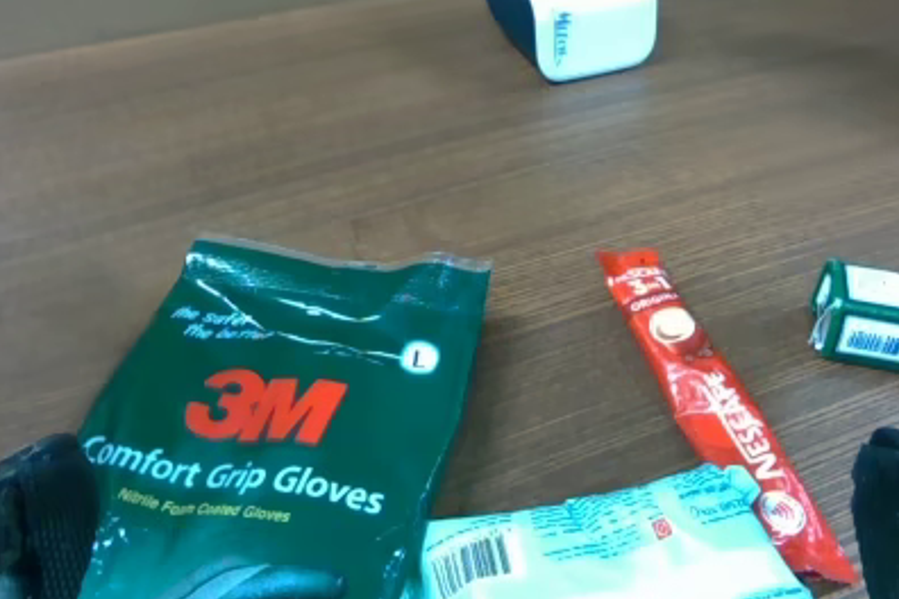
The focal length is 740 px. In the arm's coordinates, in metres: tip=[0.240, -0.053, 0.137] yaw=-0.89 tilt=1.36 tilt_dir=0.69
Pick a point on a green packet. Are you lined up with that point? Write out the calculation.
Green packet: pixel (266, 434)
Going straight down, the gripper lands: below the image
Offset right in the image ≈ -0.075 m
Offset up in the image ≈ 0.098 m
Image right, in the arm's axes = (cos(yaw), sin(yaw)) = (cos(-0.89), sin(-0.89)) = (0.629, -0.777)
Image up, in the arm's axes = (-sin(yaw), cos(yaw)) = (0.777, 0.629)
Move = offset right * image right + offset up * image up = -0.075 * (0.629, -0.777) + 0.098 * (0.777, 0.629) = (0.029, 0.120) m
Goal = tip + move = (0.240, -0.053) + (0.029, 0.120) = (0.269, 0.067) m
Length of the move = sqrt(0.029^2 + 0.120^2) = 0.123 m
Lined up (within 0.02 m)? 0.123 >= 0.02, so no
